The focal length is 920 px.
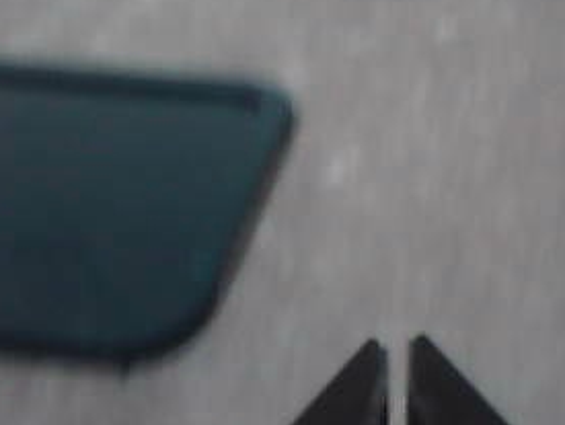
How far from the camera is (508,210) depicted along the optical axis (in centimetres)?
33.3

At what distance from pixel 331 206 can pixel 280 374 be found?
8.3 centimetres

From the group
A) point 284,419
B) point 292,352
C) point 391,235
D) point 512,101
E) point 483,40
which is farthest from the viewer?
point 483,40

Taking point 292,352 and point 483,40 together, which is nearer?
point 292,352

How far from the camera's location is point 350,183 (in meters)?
0.350

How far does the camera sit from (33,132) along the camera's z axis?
0.381m

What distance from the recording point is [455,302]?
29.6cm

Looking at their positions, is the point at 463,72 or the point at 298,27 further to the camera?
the point at 298,27

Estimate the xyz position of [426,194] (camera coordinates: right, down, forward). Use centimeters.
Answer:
(5.4, -0.7, 34.4)

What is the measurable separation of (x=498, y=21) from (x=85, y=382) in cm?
28.3

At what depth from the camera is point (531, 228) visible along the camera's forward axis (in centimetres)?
32.4

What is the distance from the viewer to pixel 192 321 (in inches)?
11.39

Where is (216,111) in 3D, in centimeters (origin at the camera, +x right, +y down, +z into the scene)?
(-2.7, -4.2, 38.8)

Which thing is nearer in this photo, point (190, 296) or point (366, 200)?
point (190, 296)

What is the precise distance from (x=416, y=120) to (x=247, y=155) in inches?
2.99

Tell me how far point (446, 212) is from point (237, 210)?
7.6cm

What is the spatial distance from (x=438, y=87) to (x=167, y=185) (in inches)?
5.29

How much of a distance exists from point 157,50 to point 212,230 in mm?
147

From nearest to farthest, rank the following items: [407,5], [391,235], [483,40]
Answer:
[391,235] → [483,40] → [407,5]

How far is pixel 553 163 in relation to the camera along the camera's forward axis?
0.356 meters

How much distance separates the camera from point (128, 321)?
0.290 m

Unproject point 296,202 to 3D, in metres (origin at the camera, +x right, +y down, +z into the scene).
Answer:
(0.005, -0.004, 0.342)

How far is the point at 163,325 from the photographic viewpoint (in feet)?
0.940
